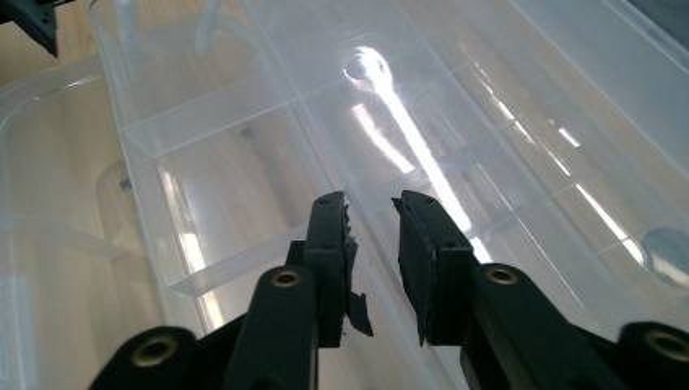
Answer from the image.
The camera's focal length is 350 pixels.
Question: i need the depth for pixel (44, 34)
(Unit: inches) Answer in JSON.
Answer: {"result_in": 8.7}

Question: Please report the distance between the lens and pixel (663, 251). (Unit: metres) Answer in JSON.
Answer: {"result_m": 0.282}

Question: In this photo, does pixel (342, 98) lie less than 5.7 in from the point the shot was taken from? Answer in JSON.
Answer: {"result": false}

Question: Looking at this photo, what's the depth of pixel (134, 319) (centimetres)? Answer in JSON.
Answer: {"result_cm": 27.4}

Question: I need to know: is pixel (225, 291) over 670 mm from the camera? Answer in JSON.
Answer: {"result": false}

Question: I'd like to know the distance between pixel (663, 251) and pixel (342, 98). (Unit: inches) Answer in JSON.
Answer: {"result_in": 12.0}

